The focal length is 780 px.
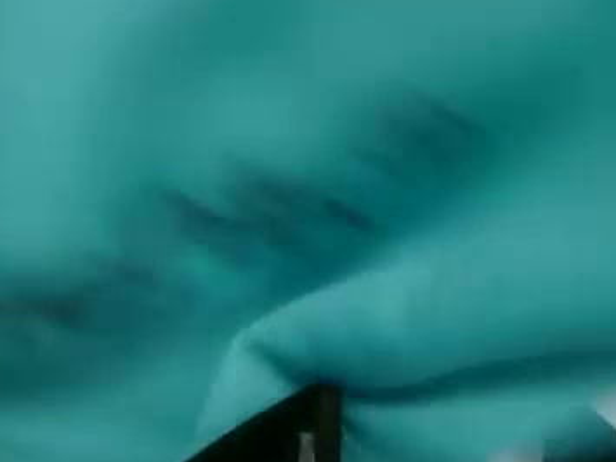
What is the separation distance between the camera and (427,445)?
0.399 feet

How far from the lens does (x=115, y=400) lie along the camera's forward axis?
134 millimetres

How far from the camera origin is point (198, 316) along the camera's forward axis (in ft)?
0.423

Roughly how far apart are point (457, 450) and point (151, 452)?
0.052m

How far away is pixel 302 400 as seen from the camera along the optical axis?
0.395 feet

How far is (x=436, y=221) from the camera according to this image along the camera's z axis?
0.387ft

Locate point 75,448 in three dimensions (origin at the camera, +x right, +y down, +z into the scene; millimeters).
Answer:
(-40, 37, 136)

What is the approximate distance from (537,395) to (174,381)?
0.196 ft

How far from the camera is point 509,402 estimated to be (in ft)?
0.390

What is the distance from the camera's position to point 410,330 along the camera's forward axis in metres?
0.117

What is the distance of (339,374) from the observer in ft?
0.400

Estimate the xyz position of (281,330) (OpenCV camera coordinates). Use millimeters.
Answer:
(-4, 16, 124)

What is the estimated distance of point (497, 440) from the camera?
118 millimetres

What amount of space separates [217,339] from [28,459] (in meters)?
0.040

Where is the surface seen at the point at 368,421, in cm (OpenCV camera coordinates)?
(1.0, 3.1, 12.4)
